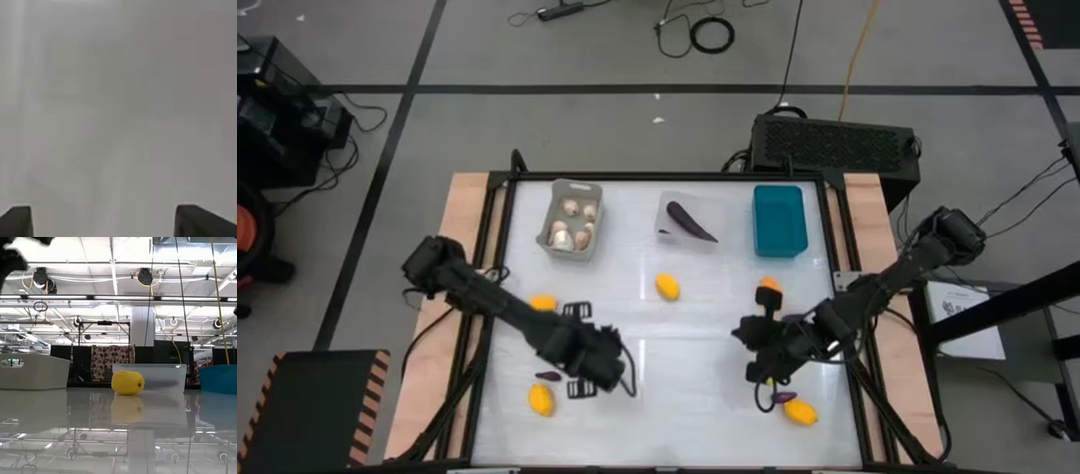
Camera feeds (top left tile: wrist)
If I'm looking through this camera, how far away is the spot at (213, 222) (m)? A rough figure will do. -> 0.10 meters
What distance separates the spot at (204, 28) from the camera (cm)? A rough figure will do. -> 20 centimeters
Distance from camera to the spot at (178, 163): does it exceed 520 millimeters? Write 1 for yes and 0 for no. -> 0
